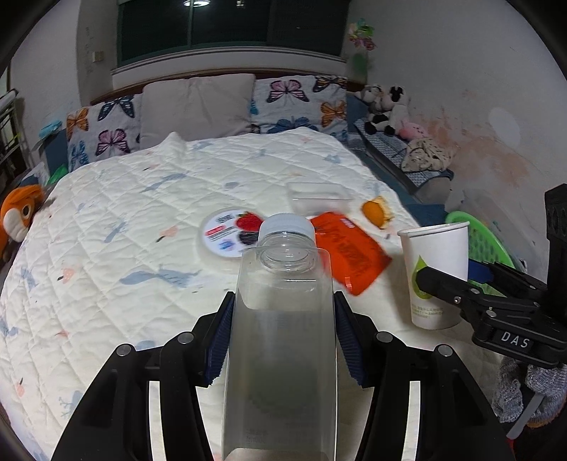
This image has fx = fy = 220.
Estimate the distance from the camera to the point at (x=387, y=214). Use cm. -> Depth: 29.3 cm.
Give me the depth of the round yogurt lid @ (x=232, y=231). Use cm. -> Looks like 24.1 cm.
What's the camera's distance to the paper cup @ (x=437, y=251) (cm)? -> It's about 12.7 cm away.
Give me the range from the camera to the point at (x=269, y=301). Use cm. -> 10.3 cm, roughly.
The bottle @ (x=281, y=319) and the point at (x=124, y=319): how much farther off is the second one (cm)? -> About 7.5 cm further away.
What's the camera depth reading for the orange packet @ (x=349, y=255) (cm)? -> The camera is 23.7 cm from the orange packet @ (x=349, y=255).
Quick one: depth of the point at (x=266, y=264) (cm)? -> Roughly 11.6 cm from the viewpoint.
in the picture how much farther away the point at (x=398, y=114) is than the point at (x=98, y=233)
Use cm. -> It's 73.3 cm farther away.
